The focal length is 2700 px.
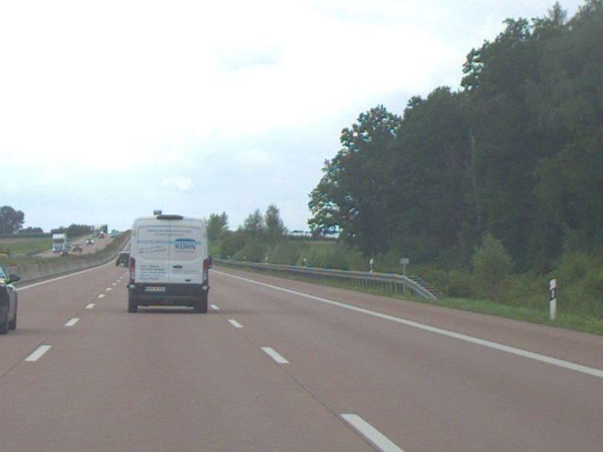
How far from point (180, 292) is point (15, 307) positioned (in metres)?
19.3

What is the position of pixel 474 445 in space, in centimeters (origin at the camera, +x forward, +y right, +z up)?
(2156, 138, -173)

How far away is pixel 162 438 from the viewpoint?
2188 cm

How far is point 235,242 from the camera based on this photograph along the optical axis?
65.5m

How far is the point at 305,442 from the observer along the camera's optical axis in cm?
2159

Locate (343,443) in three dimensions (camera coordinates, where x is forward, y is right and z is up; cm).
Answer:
(2159, 33, -173)

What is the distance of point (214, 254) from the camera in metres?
65.3

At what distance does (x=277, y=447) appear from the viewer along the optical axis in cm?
2102

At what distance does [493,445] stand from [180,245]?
144 ft

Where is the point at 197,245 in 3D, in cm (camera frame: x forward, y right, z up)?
(6524, -252, -47)

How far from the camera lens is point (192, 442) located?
2149 centimetres

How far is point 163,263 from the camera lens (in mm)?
65173

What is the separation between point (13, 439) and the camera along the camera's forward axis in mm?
21591

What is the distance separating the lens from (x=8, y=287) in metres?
46.1
